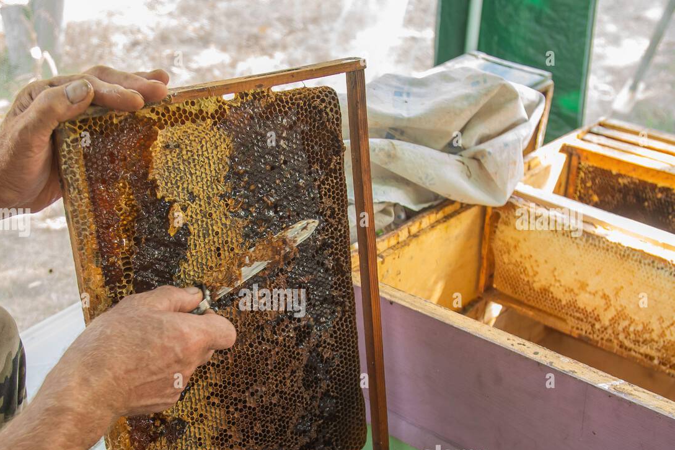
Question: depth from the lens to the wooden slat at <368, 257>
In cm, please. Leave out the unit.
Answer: 117.0

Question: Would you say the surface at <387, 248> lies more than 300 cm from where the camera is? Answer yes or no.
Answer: no

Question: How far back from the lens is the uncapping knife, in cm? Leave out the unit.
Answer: 109.1

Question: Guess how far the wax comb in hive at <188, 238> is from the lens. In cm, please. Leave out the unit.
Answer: 107.4

